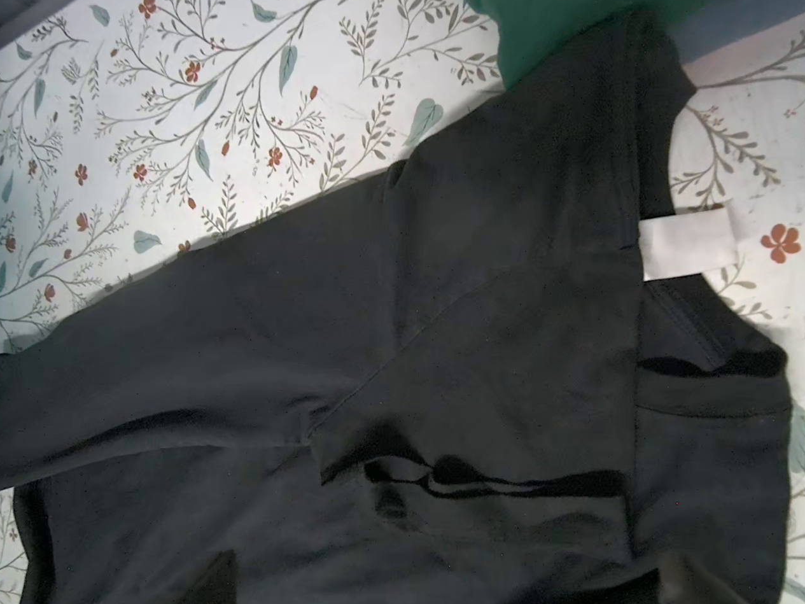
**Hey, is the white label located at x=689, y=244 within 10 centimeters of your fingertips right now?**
No.

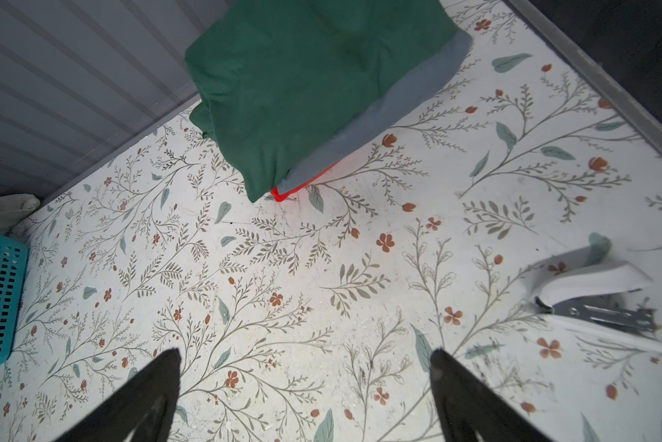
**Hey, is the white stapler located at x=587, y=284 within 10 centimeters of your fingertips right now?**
No.

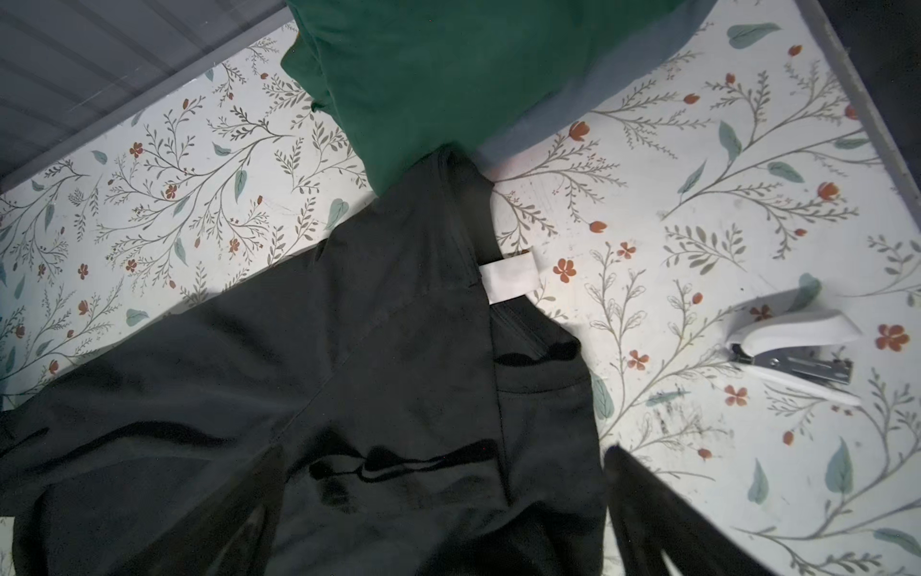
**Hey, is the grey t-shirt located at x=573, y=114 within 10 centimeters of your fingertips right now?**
No.

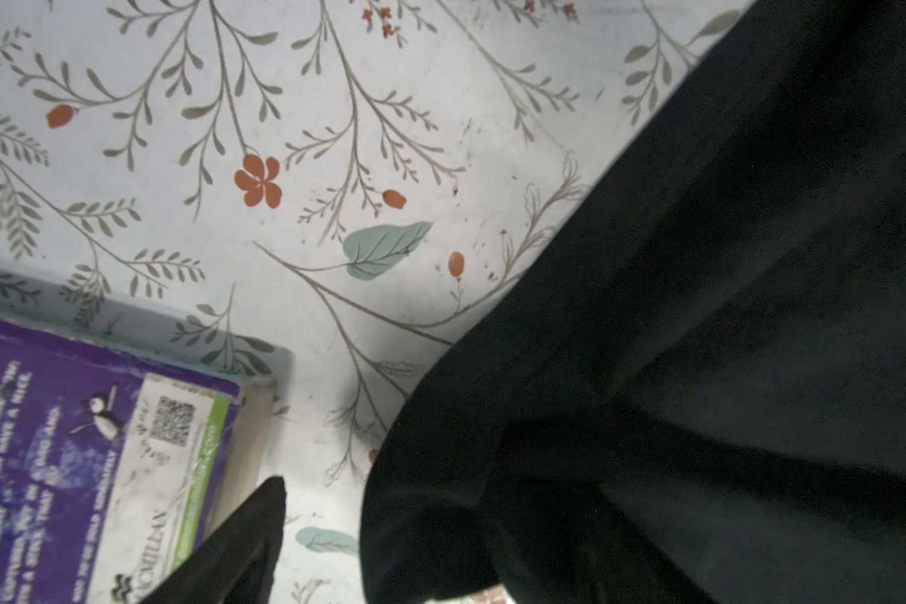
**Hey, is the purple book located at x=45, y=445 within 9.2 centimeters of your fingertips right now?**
No.

